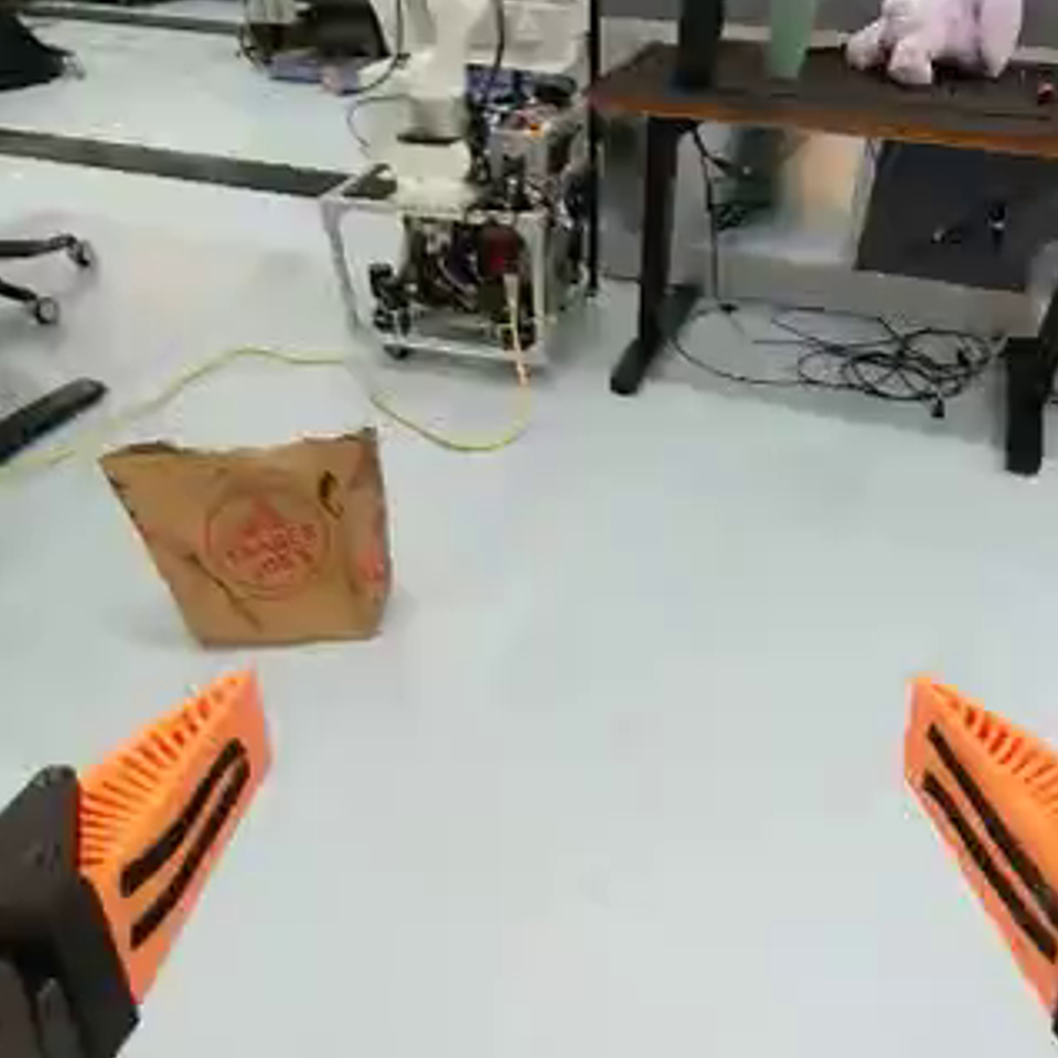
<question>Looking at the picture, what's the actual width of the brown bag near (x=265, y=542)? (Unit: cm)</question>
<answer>34.7</answer>
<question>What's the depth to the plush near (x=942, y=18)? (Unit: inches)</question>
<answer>58.6</answer>
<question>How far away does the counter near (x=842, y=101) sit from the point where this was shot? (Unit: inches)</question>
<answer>56.4</answer>
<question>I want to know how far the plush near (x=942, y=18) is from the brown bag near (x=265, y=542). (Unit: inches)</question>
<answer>60.7</answer>
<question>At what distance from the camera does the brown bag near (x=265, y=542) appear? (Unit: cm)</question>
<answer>122.2</answer>
